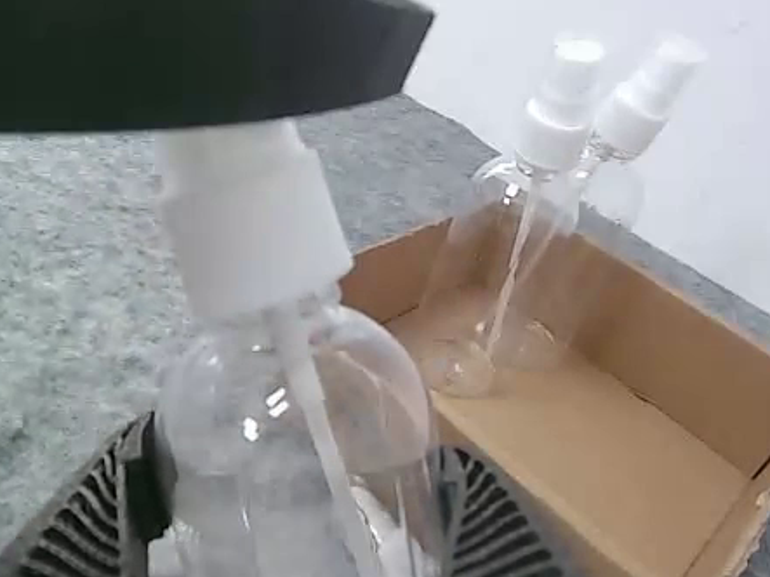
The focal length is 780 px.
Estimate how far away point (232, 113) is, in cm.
8.2
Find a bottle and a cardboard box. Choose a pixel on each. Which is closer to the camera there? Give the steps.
Bottle: pixel (292, 417), depth ≈ 10.5 cm
Cardboard box: pixel (659, 445), depth ≈ 33.6 cm
Comparison: 10.5 < 33.6
Closer to the camera: bottle
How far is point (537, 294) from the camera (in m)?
0.316
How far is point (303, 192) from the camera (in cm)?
9.5
